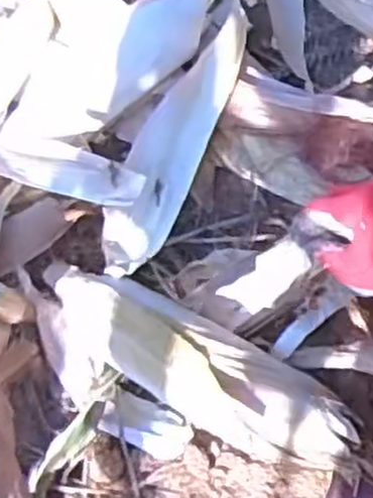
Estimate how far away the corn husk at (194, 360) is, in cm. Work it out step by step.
Opposite edges: (52, 286), (372, 475)
Real span ≈ 30.1 cm
Span in the image = √((372 - 52)² + (475 - 286)²) = 372 px
Focal length ≈ 790 px
Depth = focal length × real span / span in the image = 790 × 30.1 / 372 = 63.9 cm
